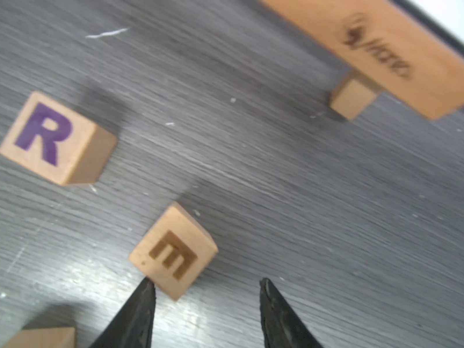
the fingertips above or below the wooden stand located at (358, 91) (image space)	below
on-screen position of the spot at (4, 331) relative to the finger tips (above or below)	below
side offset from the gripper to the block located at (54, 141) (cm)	6.9 to the left
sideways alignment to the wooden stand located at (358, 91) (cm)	8.3 to the right
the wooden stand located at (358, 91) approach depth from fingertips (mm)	61
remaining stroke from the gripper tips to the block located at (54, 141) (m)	0.017
